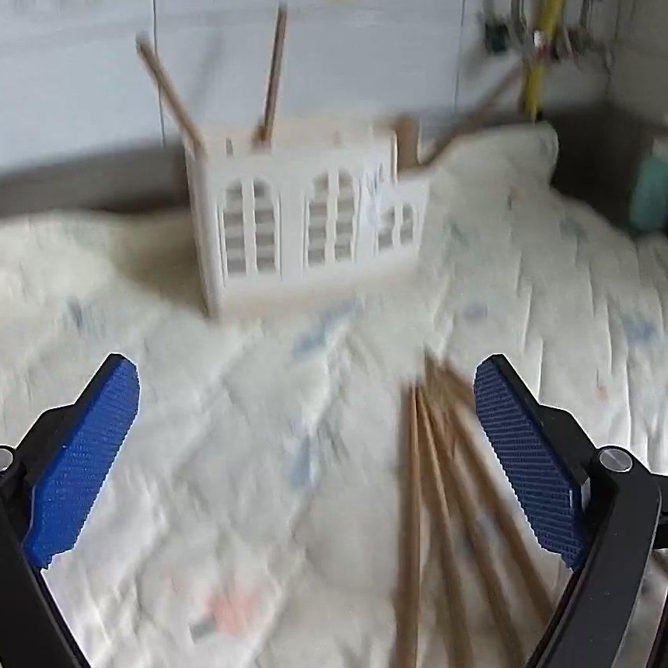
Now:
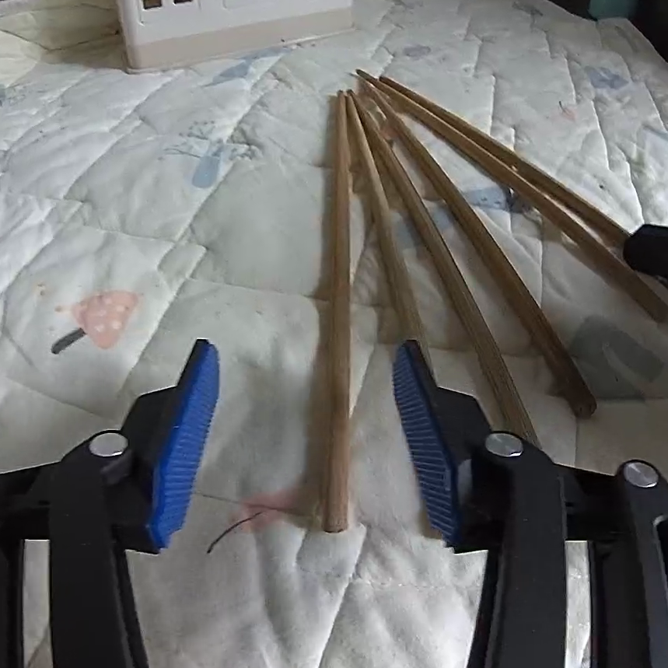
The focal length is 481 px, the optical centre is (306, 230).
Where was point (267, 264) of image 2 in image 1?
[357, 573]
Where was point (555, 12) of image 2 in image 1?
[598, 232]
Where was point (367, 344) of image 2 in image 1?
[428, 633]
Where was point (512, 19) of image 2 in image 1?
[559, 252]
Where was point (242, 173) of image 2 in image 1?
[330, 481]
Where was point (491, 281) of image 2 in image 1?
[520, 582]
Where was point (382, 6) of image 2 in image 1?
[442, 237]
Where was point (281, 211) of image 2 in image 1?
[366, 523]
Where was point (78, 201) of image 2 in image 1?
[185, 487]
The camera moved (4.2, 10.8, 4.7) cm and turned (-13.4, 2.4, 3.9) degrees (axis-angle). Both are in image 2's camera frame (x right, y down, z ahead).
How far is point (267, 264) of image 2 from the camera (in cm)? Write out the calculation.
Match in image 1: (357, 573)
Lens distortion: too large to triangulate
Depth by eye ~ 18.6 cm
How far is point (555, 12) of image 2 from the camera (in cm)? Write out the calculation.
Match in image 1: (598, 232)
Lens distortion: too large to triangulate
Depth by eye ~ 44.9 cm
